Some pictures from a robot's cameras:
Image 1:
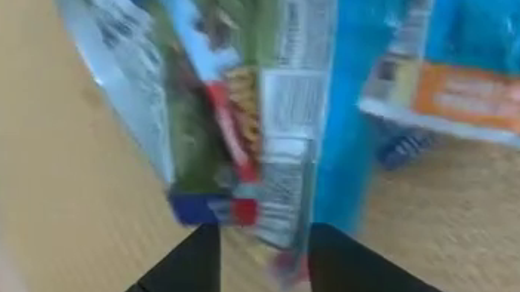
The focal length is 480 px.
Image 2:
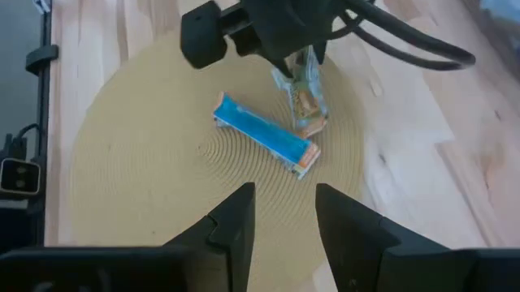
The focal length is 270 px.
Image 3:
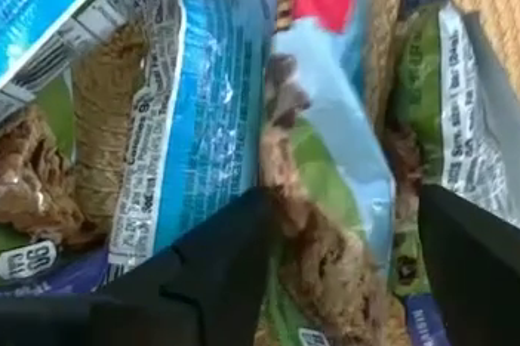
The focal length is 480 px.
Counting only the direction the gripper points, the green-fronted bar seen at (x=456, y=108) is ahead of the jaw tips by 0.01 m.
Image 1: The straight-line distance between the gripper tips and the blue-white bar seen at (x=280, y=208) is 0.01 m.
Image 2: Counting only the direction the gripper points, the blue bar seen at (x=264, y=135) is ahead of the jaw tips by 0.18 m.
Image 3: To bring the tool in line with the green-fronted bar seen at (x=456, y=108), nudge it right.
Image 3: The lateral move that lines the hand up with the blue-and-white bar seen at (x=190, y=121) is 0.03 m left.
